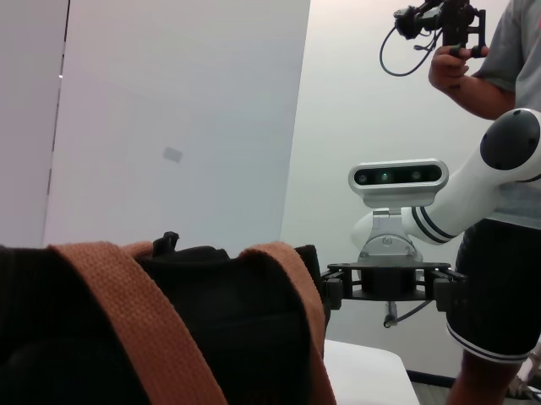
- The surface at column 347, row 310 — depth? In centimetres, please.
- Approximately 246.6 centimetres
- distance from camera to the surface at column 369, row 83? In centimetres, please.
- Approximately 250.5 centimetres
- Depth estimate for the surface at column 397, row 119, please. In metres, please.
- Approximately 2.495 metres
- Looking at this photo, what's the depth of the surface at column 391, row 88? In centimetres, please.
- Approximately 249.8 centimetres
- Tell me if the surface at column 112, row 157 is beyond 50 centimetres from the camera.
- Yes
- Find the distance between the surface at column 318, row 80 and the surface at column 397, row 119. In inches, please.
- Approximately 16.8 inches
